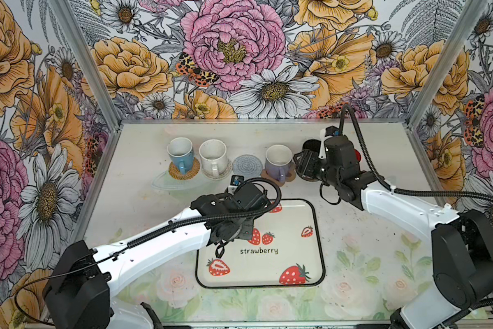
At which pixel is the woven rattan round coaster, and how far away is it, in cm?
(190, 174), 107.7 cm
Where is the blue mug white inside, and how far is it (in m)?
(180, 150), 1.059 m
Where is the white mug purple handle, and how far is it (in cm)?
(278, 157), 108.5 cm
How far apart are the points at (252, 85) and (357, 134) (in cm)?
60.3
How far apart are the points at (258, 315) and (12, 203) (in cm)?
65.7
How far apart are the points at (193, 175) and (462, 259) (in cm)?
80.7
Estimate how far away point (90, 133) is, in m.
1.106
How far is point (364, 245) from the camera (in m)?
0.938
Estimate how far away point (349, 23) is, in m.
0.985
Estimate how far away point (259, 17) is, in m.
0.969
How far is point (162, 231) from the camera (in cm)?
50.3
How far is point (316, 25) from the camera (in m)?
0.991
